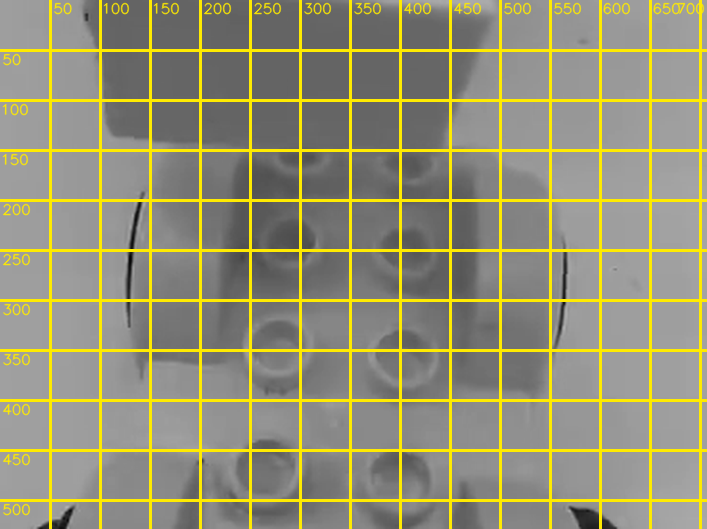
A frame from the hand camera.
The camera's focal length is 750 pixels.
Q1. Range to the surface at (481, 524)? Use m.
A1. 0.079

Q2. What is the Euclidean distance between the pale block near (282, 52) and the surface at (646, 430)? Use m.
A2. 0.093

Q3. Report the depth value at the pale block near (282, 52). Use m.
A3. 0.062

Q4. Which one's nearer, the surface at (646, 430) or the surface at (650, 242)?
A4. surface at (646, 430)

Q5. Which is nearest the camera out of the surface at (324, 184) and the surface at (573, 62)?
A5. surface at (324, 184)

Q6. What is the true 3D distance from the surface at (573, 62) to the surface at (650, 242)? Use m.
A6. 0.046

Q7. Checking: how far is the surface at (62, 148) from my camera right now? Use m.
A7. 0.137

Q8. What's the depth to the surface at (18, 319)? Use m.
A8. 0.118

